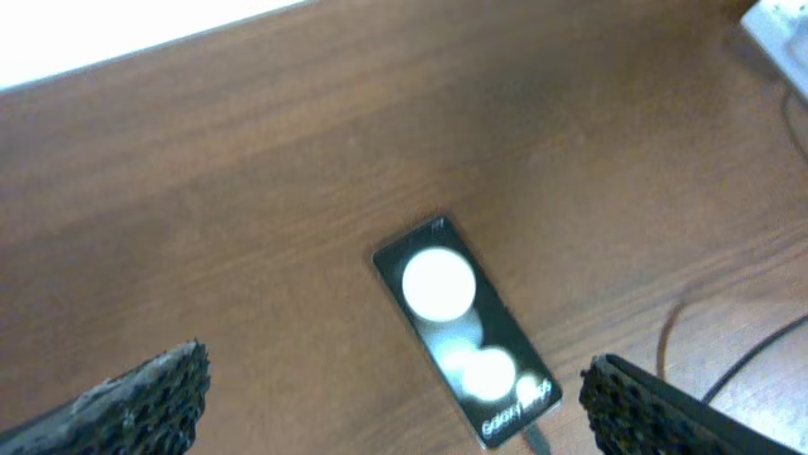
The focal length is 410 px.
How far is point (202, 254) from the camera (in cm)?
32.3
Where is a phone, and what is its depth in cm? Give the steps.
Position in the image: (503, 386)
Endpoints: (410, 232), (526, 425)
Apparent size = sqrt((526 - 410)**2 + (425 - 232)**2) = 225 px
Physical size ~ 16.3 cm
Depth = focal length * physical size / apparent size = 410 * 16.3 / 225 = 29.7 cm
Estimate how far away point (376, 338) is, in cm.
30.8
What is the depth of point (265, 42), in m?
0.395
